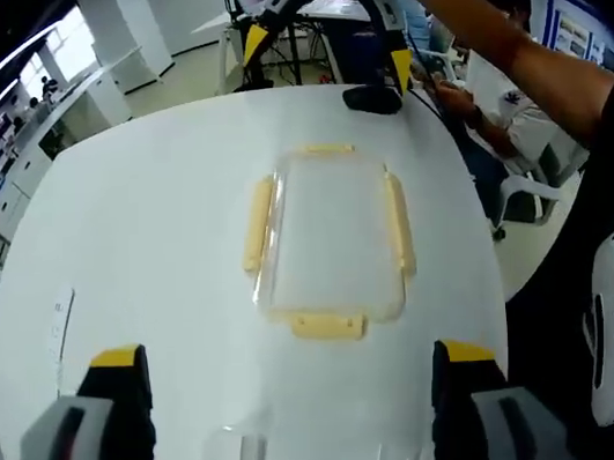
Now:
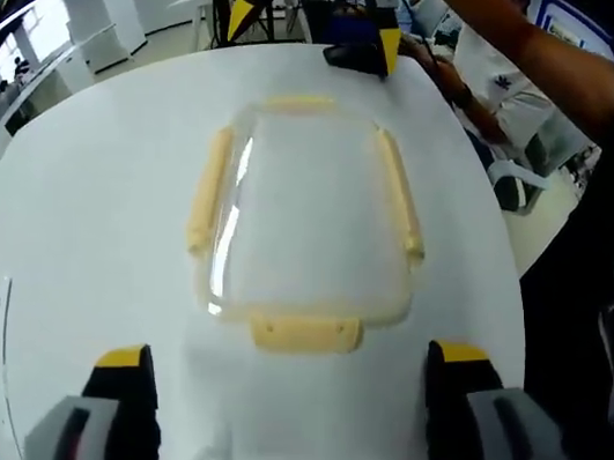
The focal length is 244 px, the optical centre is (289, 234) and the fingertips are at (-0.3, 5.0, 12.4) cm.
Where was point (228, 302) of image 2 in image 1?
[274, 306]
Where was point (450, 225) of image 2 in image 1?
[440, 248]
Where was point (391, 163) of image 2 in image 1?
[392, 201]
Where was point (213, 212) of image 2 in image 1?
[263, 243]
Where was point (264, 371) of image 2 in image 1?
[299, 354]
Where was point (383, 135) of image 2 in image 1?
[388, 179]
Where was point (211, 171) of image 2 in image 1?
[258, 212]
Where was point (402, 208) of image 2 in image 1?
[398, 236]
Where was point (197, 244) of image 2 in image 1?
[252, 268]
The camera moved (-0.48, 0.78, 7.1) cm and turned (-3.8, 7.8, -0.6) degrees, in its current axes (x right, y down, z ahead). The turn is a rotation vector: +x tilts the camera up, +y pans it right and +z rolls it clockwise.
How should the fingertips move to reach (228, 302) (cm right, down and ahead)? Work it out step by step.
Match in image 1: (274, 306)
Lens distortion: small
Without the rotation = (274, 306) rotated by (3.8, -7.8, 0.6) degrees = (240, 289)
Shift in y = 289 - 302 = -13 px
Pixels from centre = 289 - 234 = 55 px
Depth = (focal length * move down - pixels from centre * move ahead) / shift = (244 * 0.78 - 55 * 7.1) / (-13) = (190.32 - 390.5) / (-13) = -200.18 / (-13) = 15.4 cm
Right of the camera ~ -4.0 cm
Down from the camera ~ 4.5 cm
Offset = (right, down, depth) - fingertips = (-4.0, 4.5, 15.4) - (-0.3, 5.0, 12.4) = (-3.7, -0.5, 3.0) cm
Would the fingertips close on that exact spot? no
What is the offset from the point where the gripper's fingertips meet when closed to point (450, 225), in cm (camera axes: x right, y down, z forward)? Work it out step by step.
Match in image 1: (440, 248)
Lens distortion: large, but it mostly cancels out here
Without the rotation = (440, 248) rotated by (3.8, -7.8, 0.6) degrees = (397, 233)
Shift in x = 397 - 450 = -53 px
Pixels from centre = 397 - 289 = 108 px
Depth = (focal length * move right - pixels from centre * move ahead) / shift = (244 * (-0.48) - 108 * 7.1) / (-53) = (-117.12 - 766.8) / (-53) = -883.92 / (-53) = 16.7 cm
Right of the camera ~ 13.1 cm
Down from the camera ~ -0.7 cm
Offset = (right, down, depth) - fingertips = (13.1, -0.7, 16.7) - (-0.3, 5.0, 12.4) = (13.4, -5.7, 4.3) cm
Would the fingertips close on that exact spot? no
